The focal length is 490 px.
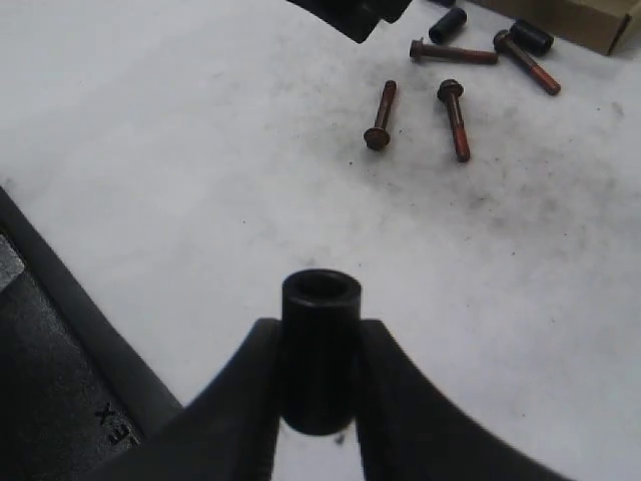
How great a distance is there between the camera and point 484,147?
1.255 ft

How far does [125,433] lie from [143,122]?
262 millimetres

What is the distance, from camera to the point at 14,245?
15.03 inches

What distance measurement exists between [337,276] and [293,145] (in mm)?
300

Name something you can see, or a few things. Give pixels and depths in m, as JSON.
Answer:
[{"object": "black sleeve", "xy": [321, 351], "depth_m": 0.106}]

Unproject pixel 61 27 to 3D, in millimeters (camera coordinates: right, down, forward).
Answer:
(-278, -206, 534)

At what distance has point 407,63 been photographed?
0.441m

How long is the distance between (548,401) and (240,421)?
264 mm

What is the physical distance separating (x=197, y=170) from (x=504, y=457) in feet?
1.211

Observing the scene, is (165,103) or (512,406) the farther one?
(165,103)

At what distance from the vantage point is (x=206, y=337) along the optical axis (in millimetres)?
329

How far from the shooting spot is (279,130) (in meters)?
0.418

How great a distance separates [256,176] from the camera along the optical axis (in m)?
0.395

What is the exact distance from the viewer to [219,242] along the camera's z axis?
0.367 m

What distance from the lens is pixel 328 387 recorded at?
10.9 cm

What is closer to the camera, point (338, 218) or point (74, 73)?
point (338, 218)

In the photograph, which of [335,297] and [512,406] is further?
[512,406]

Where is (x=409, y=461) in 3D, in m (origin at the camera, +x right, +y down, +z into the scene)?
(0.012, 0.032, 0.065)
